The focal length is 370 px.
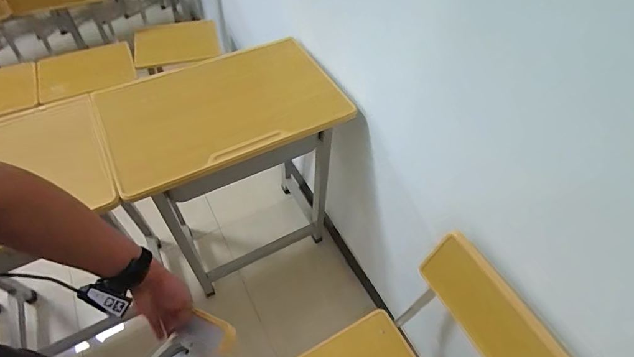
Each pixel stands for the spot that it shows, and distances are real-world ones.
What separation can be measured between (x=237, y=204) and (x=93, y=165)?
0.707 metres

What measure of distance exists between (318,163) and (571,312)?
0.902m

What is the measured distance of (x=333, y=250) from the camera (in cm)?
157.9

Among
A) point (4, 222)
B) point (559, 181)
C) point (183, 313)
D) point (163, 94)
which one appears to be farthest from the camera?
point (559, 181)

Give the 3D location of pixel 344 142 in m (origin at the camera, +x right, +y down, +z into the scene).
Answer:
(0.088, -0.116, 1.194)

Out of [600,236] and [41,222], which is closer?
[41,222]

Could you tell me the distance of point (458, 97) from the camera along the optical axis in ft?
4.989

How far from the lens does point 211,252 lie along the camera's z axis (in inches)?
64.63

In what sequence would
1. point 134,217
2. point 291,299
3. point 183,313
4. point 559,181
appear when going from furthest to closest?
point 291,299
point 134,217
point 559,181
point 183,313

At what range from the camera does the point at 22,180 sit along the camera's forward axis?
411 mm

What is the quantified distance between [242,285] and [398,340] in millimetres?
831

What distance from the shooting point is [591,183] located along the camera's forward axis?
1081mm

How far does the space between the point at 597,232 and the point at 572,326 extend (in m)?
0.286

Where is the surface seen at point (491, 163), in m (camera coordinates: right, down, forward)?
(0.627, -0.054, 1.325)

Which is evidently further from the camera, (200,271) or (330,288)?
(330,288)

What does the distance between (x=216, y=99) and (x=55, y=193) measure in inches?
27.79

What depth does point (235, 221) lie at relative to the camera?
1.695 metres

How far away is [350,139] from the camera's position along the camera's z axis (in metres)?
1.188

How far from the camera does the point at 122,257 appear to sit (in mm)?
548

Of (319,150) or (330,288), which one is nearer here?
(319,150)

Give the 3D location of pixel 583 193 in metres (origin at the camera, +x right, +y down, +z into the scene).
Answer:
(0.791, 0.046, 1.099)

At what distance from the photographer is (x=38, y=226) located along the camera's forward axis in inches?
17.81

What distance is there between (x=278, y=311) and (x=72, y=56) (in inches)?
58.41
